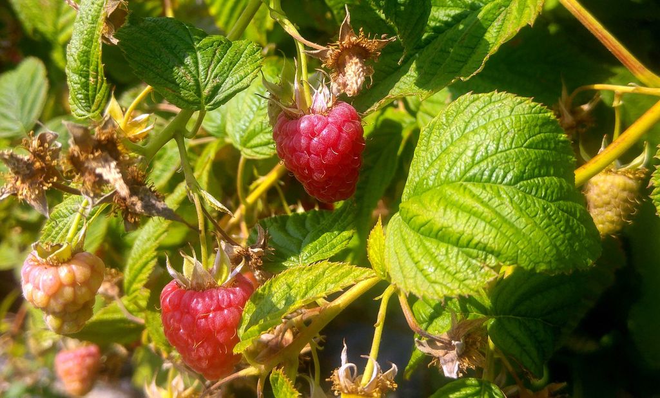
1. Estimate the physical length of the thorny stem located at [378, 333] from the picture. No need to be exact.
Around 2 cm long.
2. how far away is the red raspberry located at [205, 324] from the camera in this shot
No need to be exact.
That's 18 cm.
